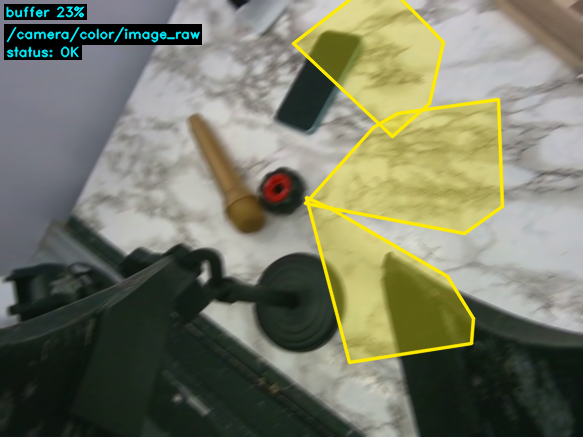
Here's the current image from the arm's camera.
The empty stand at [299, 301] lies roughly 26.2cm from the fingertips.
